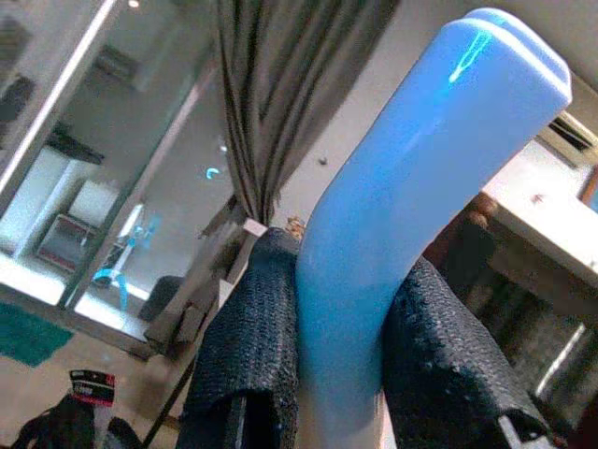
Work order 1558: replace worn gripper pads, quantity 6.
> the light-blue plastic dustpan handle at (403,214) further than 3 cm from cam
(Y/N)
Y
> Tell me the distance from the camera to the spot at pixel (365,340). [centimeters] Number only.
7.5
> Report the depth value at the spot at pixel (376,159). [centimeters] Number only.
6.4
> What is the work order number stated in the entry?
1558
> Estimate the distance that separates the spot at pixel (293,295) and the spot at pixel (376,159). [centimeters] Number only.
2.8
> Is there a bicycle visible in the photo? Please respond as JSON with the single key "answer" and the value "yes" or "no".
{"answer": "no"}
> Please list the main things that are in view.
Blue plastic handle, dark gripper fingers, curtain, glass panels, green mat
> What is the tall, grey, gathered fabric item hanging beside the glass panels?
A curtain
